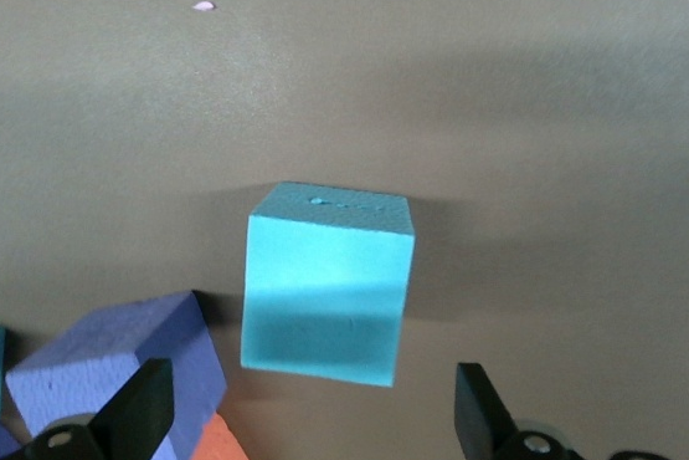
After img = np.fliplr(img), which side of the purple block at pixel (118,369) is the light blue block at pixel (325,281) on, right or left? left
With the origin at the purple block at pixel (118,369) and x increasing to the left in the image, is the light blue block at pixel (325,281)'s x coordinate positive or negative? negative
